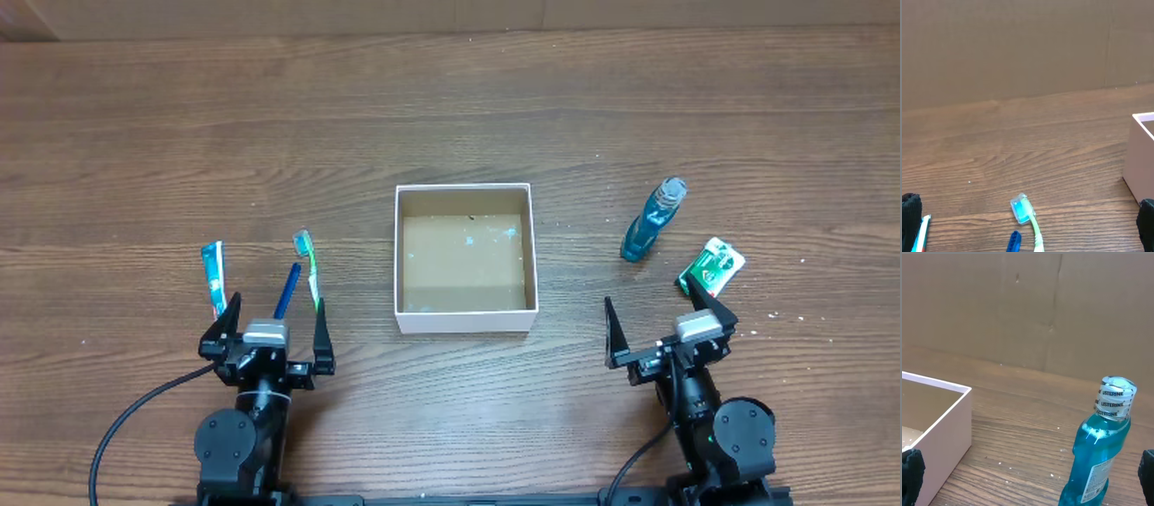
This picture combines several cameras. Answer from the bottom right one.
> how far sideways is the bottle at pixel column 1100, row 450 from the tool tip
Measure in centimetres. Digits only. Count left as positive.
-7
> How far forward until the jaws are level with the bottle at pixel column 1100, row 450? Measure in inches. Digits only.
4
